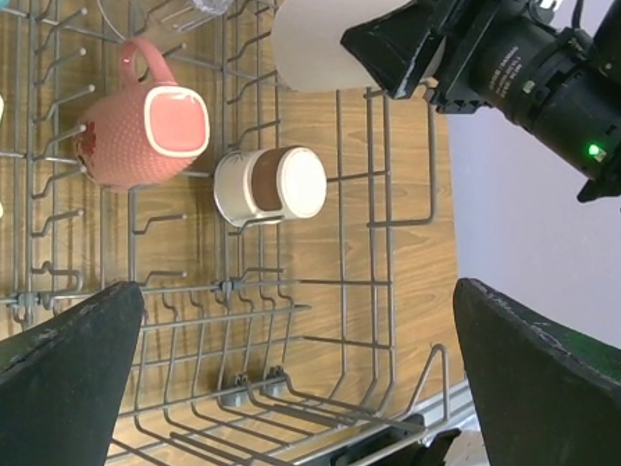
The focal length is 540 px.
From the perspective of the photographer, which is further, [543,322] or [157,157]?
[157,157]

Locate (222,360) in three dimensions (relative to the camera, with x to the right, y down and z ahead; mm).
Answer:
(-90, 130, 554)

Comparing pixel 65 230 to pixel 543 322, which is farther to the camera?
pixel 65 230

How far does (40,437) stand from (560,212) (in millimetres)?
887

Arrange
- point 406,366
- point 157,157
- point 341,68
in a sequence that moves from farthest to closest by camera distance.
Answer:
point 406,366 → point 341,68 → point 157,157

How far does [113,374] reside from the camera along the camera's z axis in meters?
0.127

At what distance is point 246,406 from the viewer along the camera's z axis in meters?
0.582

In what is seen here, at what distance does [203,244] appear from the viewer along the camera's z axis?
0.549 m

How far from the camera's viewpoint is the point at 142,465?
49.6cm

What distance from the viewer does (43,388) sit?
0.307ft

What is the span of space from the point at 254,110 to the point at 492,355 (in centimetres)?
52.1

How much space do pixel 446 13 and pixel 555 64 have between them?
0.232 ft

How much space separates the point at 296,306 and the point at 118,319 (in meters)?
0.506

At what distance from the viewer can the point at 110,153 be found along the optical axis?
1.254ft

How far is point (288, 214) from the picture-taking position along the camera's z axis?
19.19 inches

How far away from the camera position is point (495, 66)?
0.328 m

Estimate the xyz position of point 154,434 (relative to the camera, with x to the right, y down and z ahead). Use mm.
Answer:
(-143, 184, 494)

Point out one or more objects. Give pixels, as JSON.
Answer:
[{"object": "rack", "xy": [398, 221]}]
